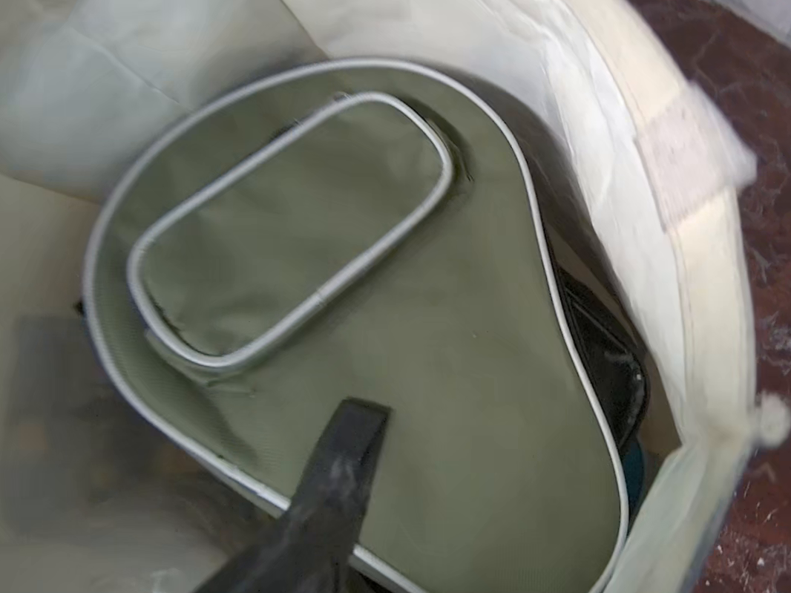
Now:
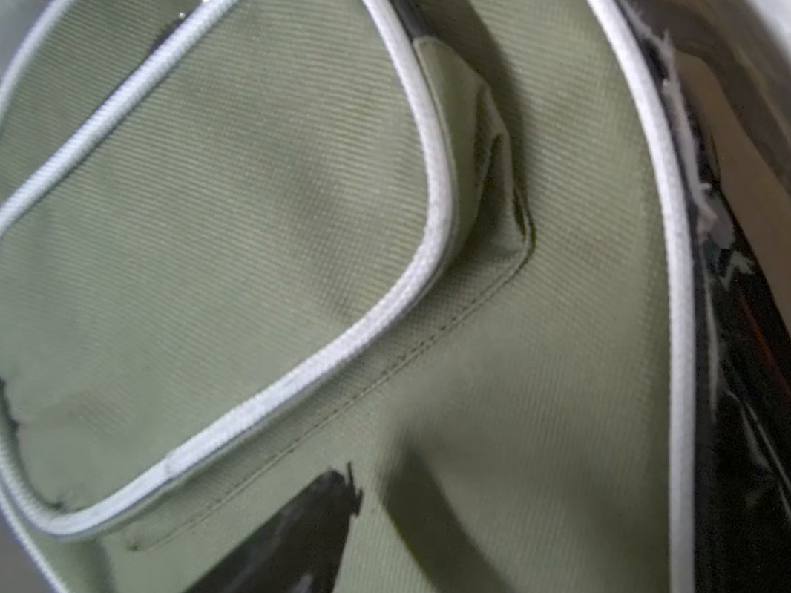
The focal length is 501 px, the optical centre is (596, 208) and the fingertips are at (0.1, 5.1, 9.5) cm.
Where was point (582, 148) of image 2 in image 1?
[489, 152]
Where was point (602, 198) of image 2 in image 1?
[500, 165]
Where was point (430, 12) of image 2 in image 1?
[430, 114]
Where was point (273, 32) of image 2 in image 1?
[350, 126]
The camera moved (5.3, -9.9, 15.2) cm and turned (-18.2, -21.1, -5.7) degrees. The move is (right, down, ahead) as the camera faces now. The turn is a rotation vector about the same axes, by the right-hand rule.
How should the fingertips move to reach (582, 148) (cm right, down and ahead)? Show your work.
In image 1: (489, 152)
Lens distortion: small
Corrected for the turn = (489, 152) rotated by (18.2, 21.1, 5.7) degrees = (691, -23)
Disparity in y = -23 - 148 = -171 px
Pixels from centre = -23 - 208 = -231 px
Depth = (focal length × move down - pixels from centre × move ahead) / disparity = (501 × (-9.9) - (-231) × 15.2) / (-171) = (-4959.9 - (-3511.2)) / (-171) = -1448.7 / (-171) = 8.5 cm
Right of the camera = (x - centre x) × depth / focal length = (582 - 596) × 8.5 / 501 = -0.2 cm
Down from the camera = (y - centre y) × depth / focal length = (148 - 208) × 8.5 / 501 = -1.0 cm
Offset = (right, down, depth) - fingertips = (-0.2, -1.0, 8.5) - (0.1, 5.1, 9.5) = (-0.3, -6.1, -1.0) cm
Is that point where the fingertips would close? no
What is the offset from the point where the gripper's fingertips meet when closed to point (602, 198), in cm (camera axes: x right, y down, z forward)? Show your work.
In image 1: (500, 165)
Lens distortion: small
Corrected for the turn = (500, 165) rotated by (18.2, 21.1, 5.7) degrees = (702, -8)
Disparity in y = -8 - 198 = -206 px
Pixels from centre = -8 - 208 = -216 px
Depth = (focal length × move down - pixels from centre × move ahead) / disparity = (501 × (-9.9) - (-216) × 15.2) / (-206) = (-4959.9 - (-3283.2)) / (-206) = -1676.7 / (-206) = 8.1 cm
Right of the camera = (x - centre x) × depth / focal length = (602 - 596) × 8.1 / 501 = 0.1 cm
Down from the camera = (y - centre y) × depth / focal length = (198 - 208) × 8.1 / 501 = -0.2 cm
Offset = (right, down, depth) - fingertips = (0.1, -0.2, 8.1) - (0.1, 5.1, 9.5) = (0.0, -5.3, -1.4) cm
Is that point where the fingertips would close? no
